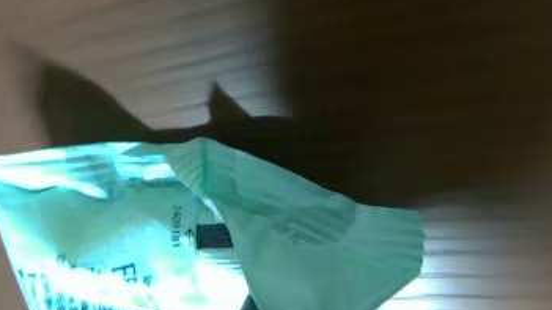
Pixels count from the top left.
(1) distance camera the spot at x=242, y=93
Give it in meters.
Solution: 0.092m
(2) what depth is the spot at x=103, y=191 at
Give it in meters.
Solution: 0.102m
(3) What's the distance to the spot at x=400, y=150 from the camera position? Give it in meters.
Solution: 0.090m
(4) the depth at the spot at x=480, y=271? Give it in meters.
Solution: 0.097m
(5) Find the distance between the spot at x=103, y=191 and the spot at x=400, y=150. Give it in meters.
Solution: 0.058m
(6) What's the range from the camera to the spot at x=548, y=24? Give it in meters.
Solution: 0.076m
